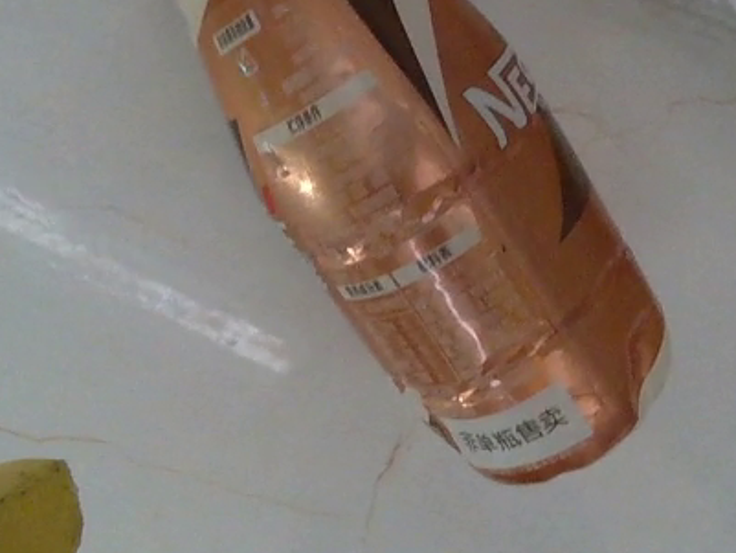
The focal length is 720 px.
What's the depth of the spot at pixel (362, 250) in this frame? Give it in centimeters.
12 cm.
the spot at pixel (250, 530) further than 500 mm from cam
No.
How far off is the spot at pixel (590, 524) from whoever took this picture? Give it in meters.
0.23 m.
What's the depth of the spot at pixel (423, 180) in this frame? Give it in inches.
5 in.
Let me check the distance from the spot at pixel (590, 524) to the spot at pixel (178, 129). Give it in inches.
7 in.
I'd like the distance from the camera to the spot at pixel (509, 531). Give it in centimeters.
23 cm.
